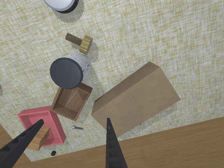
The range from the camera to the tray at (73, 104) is 40.0 centimeters.
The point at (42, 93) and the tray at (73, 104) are 10.9 centimeters apart.
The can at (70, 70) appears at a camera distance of 24.7 centimeters.
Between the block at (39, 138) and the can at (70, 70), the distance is 29.4 centimeters.
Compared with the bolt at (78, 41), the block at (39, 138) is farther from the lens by 8.1 centimeters.
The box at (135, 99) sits 30.6 centimeters from the camera.
